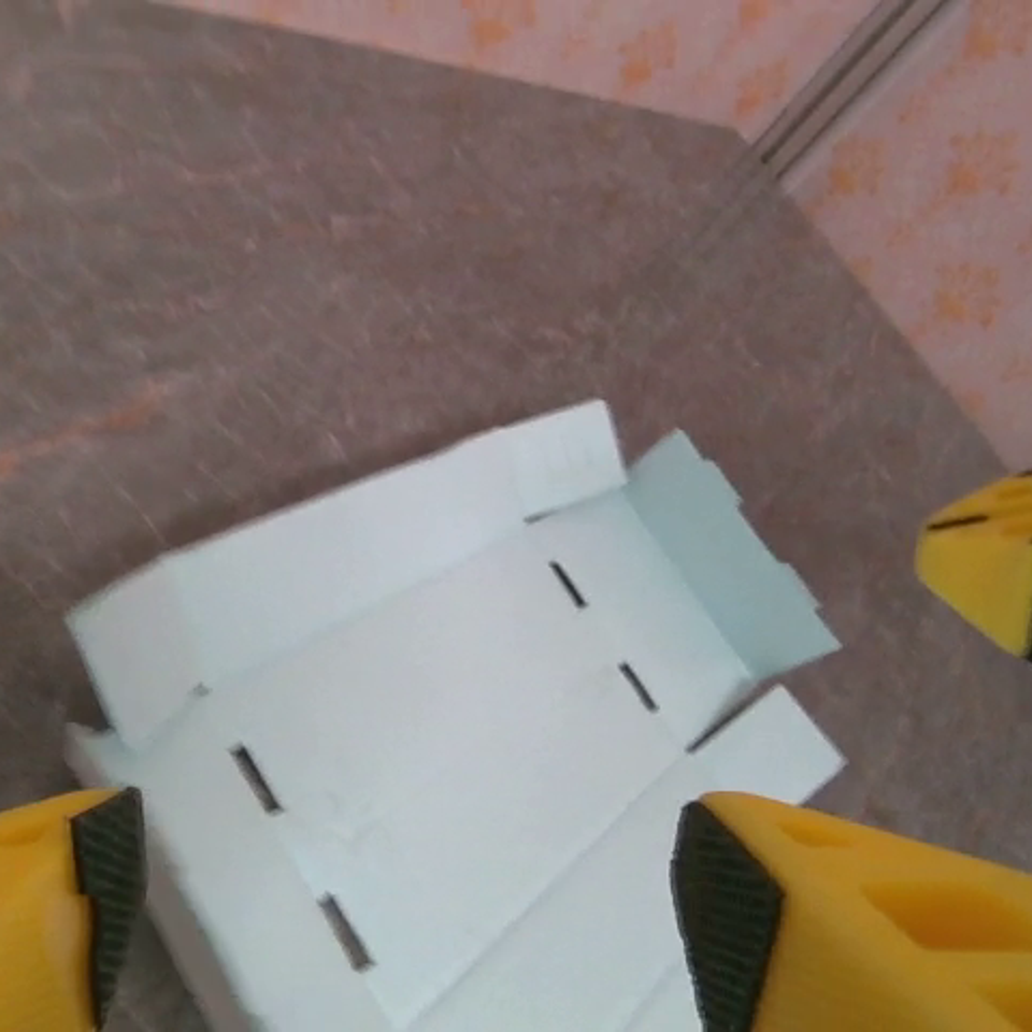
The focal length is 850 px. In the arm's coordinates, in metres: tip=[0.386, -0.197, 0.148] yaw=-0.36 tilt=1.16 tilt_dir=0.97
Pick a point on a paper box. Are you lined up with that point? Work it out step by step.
Paper box: pixel (452, 686)
Going straight down, the gripper lands at: (129, 993)
Error right in the image ≈ 0.084 m
Error up in the image ≈ 0.092 m
Image right, in the arm's axes = (cos(yaw), sin(yaw)) = (cos(-0.36), sin(-0.36)) = (0.936, -0.352)
Image up, in the arm's axes = (-sin(yaw), cos(yaw)) = (0.352, 0.936)
Move = error right * image right + error up * image up = 0.084 * (0.936, -0.352) + 0.092 * (0.352, 0.936) = (0.111, 0.057) m
New position = tip + move = (0.386, -0.197) + (0.111, 0.057) = (0.497, -0.140) m
Length of the move = sqrt(0.111^2 + 0.057^2) = 0.125 m
Lined up (within 0.02 m)? 0.125 >= 0.02, so no
